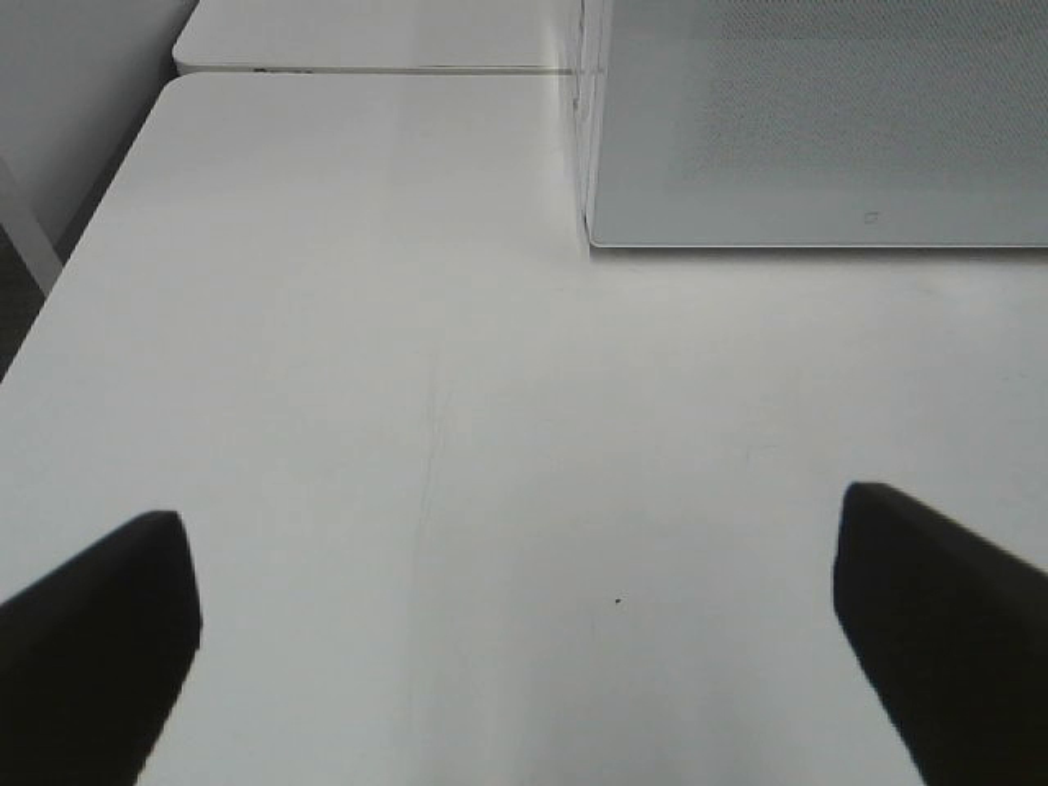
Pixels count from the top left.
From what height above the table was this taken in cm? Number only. 35.7
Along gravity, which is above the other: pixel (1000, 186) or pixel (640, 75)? pixel (640, 75)
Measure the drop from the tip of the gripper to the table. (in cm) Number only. 24.6
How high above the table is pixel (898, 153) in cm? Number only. 8.3
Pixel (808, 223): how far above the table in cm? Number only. 3.2
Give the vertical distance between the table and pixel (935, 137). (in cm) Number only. 9.4
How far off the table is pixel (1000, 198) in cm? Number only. 5.1
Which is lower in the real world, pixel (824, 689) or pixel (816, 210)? pixel (824, 689)
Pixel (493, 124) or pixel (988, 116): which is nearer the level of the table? pixel (493, 124)
